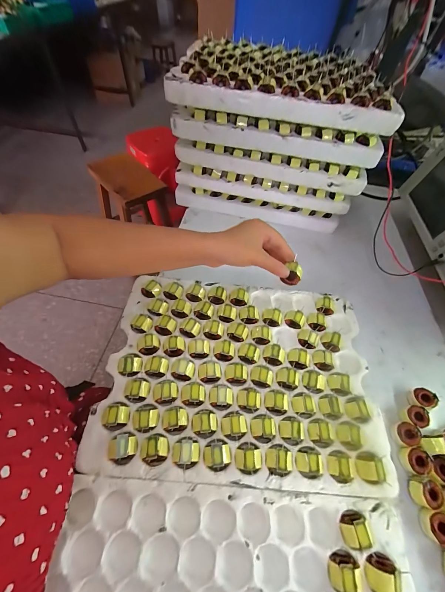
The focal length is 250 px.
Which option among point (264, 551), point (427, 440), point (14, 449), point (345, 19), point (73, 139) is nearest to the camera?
point (14, 449)

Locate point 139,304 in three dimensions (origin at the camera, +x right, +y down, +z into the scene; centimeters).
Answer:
(-13.7, 1.4, 40.4)

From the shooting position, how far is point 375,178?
65.8 centimetres

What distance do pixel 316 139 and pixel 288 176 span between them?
0.245ft

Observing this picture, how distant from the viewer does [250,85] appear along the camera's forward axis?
0.385m

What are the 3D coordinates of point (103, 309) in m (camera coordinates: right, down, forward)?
(-0.600, 0.066, 1.237)

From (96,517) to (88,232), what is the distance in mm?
307

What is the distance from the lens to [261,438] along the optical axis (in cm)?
31.8

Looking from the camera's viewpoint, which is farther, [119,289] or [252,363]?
[119,289]

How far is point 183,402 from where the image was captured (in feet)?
1.079

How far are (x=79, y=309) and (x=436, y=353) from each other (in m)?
1.351

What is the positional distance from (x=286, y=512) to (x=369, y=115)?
561mm

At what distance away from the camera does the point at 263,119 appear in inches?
16.35

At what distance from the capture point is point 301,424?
0.314 m

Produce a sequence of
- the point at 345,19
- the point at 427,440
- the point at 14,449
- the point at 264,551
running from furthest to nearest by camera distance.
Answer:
the point at 345,19
the point at 427,440
the point at 264,551
the point at 14,449

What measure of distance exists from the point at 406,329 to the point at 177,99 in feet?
1.845

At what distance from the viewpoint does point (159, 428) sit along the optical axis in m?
0.311

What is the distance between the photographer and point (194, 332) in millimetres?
375

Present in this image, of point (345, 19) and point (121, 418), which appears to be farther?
point (345, 19)

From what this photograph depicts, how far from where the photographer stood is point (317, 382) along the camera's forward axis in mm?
342

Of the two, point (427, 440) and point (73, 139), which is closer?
point (427, 440)

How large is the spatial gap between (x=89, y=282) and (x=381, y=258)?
131.4 cm

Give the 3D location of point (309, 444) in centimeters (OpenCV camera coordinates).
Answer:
(11.0, 18.8, 31.0)
